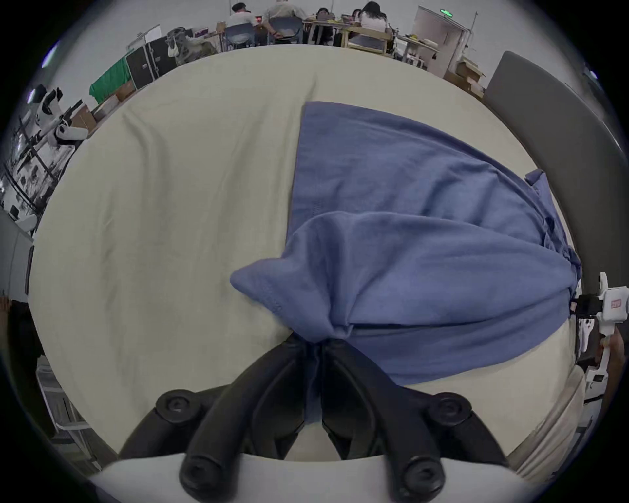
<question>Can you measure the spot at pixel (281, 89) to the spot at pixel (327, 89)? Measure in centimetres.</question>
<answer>7.7</answer>
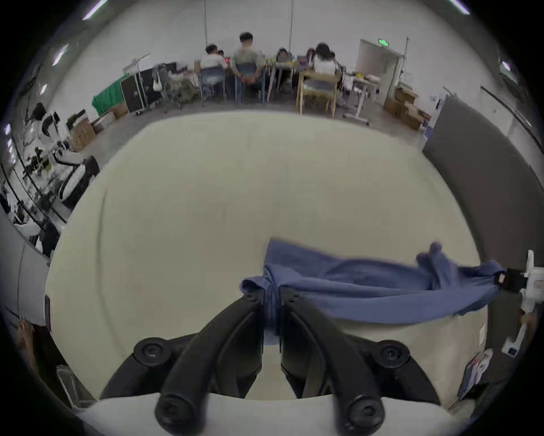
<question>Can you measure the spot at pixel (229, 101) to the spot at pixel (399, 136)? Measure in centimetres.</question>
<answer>342.7</answer>
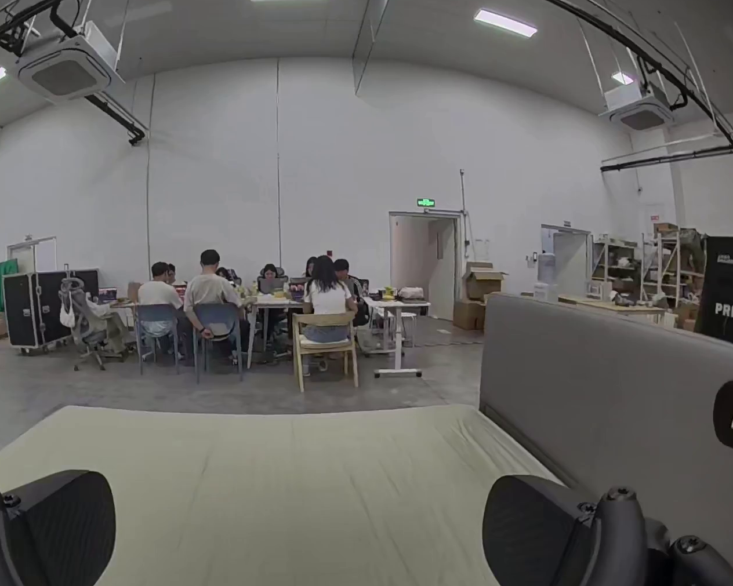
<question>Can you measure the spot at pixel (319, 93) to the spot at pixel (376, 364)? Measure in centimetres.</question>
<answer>518.0</answer>
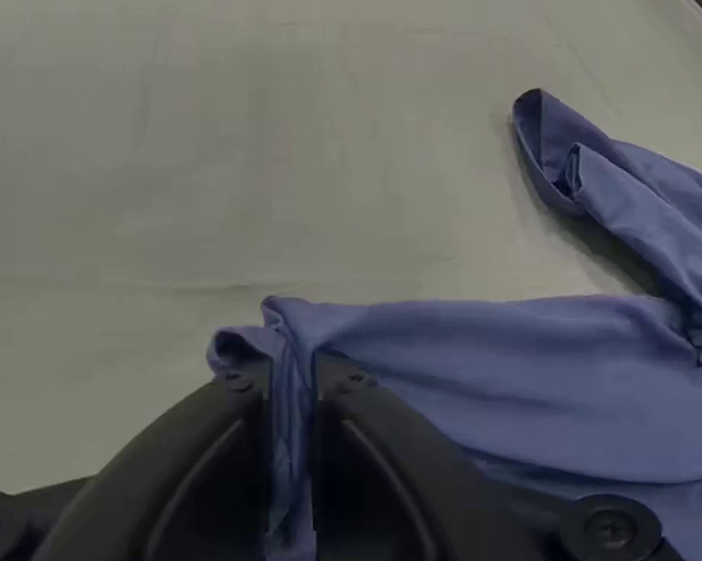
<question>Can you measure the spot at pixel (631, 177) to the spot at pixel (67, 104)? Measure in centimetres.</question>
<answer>39.4</answer>
